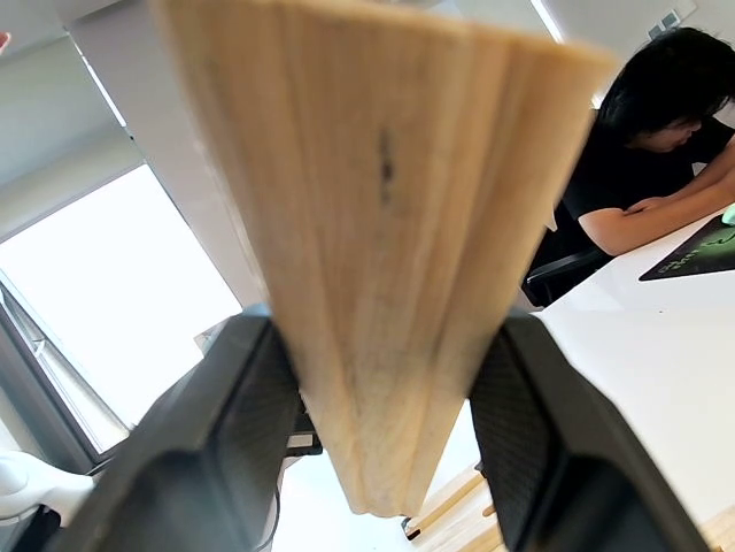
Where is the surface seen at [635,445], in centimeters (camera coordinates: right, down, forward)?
(4.1, 2.4, 5.4)

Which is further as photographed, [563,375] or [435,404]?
[435,404]

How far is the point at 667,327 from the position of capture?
1.599 feet

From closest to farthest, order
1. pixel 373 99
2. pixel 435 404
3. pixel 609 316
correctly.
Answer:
pixel 373 99, pixel 435 404, pixel 609 316

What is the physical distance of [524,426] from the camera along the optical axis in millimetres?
62

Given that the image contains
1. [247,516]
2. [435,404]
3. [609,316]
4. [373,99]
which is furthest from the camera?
[609,316]

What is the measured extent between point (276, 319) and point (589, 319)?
720mm

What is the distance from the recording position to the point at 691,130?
833 mm

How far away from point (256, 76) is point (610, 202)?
109.6cm

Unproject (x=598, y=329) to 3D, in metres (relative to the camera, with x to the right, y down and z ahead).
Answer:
(0.382, 0.062, 0.592)

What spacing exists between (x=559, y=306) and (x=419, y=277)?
84.3 centimetres

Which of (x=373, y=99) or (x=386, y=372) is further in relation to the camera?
(x=386, y=372)

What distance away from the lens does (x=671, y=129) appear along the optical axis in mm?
833

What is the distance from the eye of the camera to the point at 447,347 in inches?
2.84

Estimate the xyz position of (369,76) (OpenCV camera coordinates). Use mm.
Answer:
(0, -27, 44)

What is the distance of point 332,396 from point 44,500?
1.009 ft

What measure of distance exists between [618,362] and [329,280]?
1.786 feet

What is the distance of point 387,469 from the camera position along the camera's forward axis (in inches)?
4.54

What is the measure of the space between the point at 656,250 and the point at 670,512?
951 millimetres

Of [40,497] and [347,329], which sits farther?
[40,497]

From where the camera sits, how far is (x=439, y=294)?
0.064 meters

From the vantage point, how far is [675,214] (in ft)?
2.661

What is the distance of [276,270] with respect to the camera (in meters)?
0.063
